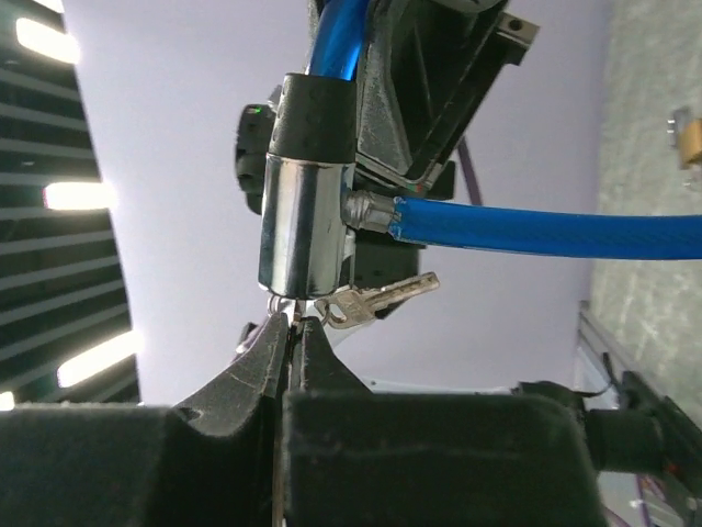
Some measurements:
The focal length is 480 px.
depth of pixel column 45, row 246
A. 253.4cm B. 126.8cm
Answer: A.
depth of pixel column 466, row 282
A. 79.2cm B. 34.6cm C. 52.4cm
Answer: A.
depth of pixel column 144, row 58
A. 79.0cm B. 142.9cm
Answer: A.
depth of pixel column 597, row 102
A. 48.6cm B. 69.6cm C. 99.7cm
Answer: B.
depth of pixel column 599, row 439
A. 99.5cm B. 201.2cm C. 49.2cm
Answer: C.
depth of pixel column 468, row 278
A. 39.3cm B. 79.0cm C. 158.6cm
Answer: B.
